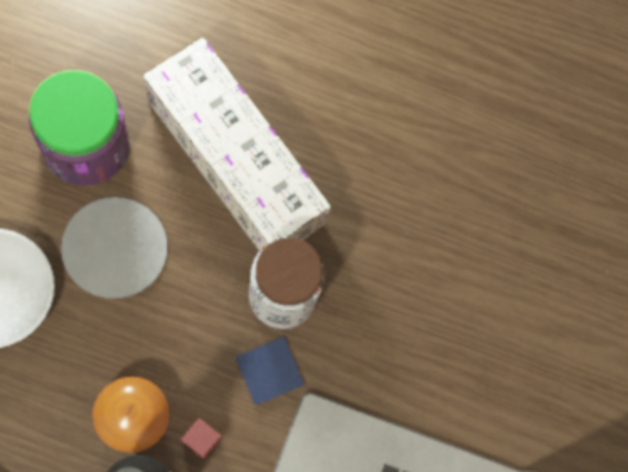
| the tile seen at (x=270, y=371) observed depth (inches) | 46.1 |
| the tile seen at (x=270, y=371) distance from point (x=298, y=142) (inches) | 9.2 |
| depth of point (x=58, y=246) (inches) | 46.9 |
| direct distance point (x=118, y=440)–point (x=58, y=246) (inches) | 8.2 |
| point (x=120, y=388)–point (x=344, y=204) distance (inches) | 11.4 |
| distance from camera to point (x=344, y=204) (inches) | 48.1 |
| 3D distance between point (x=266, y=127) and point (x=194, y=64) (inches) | 3.6 |
